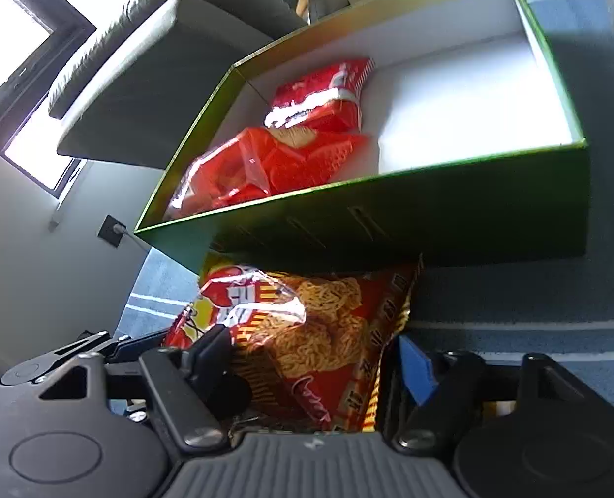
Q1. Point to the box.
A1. 431,223

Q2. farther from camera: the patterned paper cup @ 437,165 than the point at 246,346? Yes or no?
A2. I can't tell, because I don't see any patterned paper cup.

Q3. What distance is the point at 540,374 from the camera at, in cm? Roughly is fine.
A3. 7 centimeters

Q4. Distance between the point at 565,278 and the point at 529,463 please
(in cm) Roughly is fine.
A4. 11 centimeters

